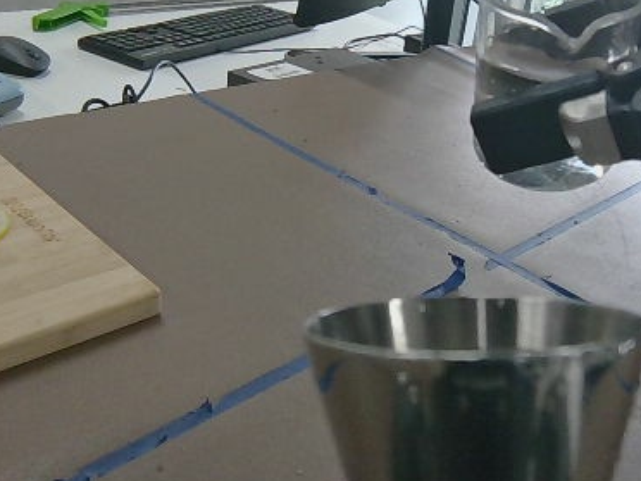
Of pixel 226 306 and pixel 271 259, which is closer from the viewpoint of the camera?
pixel 226 306

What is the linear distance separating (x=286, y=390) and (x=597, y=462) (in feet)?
1.104

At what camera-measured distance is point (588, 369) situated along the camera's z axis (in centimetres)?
11.6

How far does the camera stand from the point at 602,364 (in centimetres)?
11.7

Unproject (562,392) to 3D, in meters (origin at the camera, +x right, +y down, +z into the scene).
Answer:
(0.035, 0.022, 0.115)

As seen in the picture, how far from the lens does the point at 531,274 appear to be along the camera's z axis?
0.587 metres

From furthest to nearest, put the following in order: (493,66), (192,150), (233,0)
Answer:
(233,0), (192,150), (493,66)

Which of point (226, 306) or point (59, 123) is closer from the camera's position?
point (226, 306)

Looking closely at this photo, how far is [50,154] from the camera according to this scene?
2.226 ft

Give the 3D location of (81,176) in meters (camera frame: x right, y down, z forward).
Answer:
(-0.185, -0.051, 0.647)

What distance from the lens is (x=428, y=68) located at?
102.0 centimetres

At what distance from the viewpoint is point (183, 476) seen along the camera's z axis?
391 mm

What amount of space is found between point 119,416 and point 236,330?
0.310 ft

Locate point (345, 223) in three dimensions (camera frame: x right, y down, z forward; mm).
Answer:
(20, -14, 628)

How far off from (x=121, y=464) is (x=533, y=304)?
278 millimetres

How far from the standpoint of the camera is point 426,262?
1.925ft

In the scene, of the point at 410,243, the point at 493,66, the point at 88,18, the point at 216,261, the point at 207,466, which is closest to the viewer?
the point at 493,66

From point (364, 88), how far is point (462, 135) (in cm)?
15.3

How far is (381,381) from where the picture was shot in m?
0.119

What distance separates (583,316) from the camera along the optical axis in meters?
0.163

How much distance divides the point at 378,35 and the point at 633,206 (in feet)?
2.945

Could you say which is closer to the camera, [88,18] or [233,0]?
[88,18]

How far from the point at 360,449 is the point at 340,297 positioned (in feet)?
1.343
